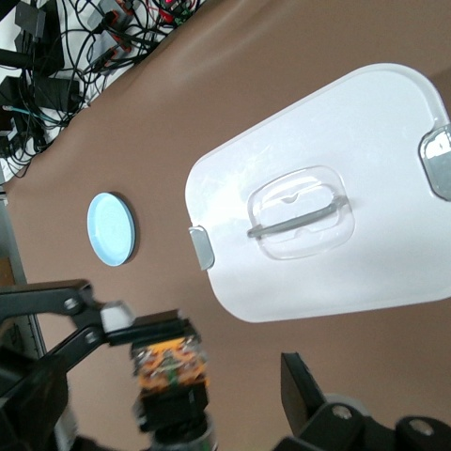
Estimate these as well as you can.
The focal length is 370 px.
Q: Distance and direction, both horizontal and vertical, from the gripper's aim to the switch at pixel (170, 365)?
A: 0.7 centimetres left and 4.1 centimetres down in the end effector's frame.
Q: Given the gripper's current pointing direction, how far ahead of the fingertips is the switch at pixel (170, 365)?
A: Still 7.3 centimetres.
